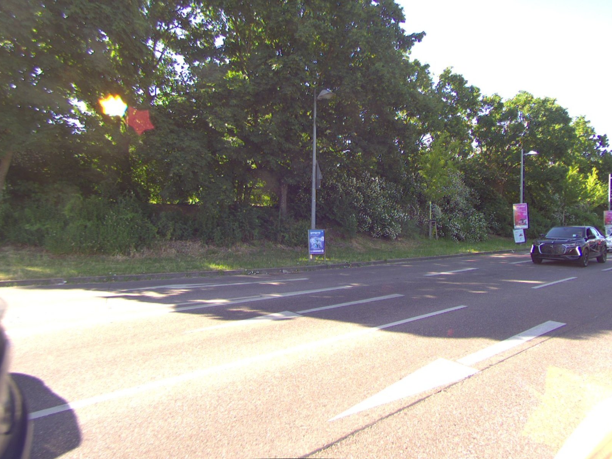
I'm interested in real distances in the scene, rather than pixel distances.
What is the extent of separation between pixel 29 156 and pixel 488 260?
733 inches

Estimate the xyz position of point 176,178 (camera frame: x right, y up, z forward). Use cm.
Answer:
(-492, 187, 1435)

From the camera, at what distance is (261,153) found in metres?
14.6

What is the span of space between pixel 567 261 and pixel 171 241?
1558 centimetres

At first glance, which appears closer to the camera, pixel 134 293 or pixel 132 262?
pixel 134 293

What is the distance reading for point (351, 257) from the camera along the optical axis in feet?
49.5

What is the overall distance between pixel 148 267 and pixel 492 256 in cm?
1491

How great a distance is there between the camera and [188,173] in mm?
12587

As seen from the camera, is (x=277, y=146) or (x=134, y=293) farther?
(x=277, y=146)

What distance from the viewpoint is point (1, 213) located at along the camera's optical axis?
38.2 ft

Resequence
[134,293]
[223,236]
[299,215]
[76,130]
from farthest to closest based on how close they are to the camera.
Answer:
1. [299,215]
2. [76,130]
3. [223,236]
4. [134,293]

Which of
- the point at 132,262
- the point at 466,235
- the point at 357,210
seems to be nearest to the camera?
the point at 132,262

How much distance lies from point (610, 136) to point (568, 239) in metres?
46.4

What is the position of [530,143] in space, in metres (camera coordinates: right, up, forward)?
(16.88, 6.26, 28.93)

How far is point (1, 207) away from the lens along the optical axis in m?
11.5

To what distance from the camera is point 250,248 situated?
607 inches

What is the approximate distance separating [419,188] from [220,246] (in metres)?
13.7

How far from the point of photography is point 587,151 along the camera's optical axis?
166ft

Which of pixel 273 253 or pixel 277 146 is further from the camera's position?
pixel 277 146

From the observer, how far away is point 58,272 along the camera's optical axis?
390 inches

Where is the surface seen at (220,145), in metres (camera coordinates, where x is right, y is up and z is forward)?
(-3.07, 2.91, 13.62)

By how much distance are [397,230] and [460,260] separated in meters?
5.61

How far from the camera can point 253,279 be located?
10332 millimetres
